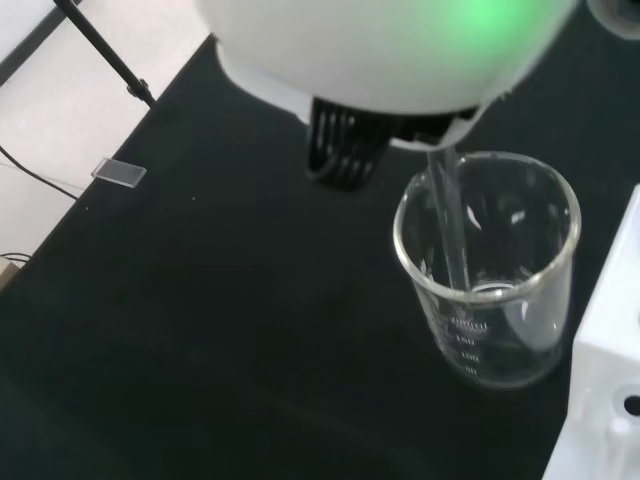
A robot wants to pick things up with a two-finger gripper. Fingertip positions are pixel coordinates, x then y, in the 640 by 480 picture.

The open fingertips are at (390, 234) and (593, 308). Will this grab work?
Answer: Yes

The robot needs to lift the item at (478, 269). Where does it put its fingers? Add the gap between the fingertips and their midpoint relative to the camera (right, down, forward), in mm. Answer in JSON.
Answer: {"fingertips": [[381, 272], [604, 243]], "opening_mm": 89, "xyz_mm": [68, 7, 252]}

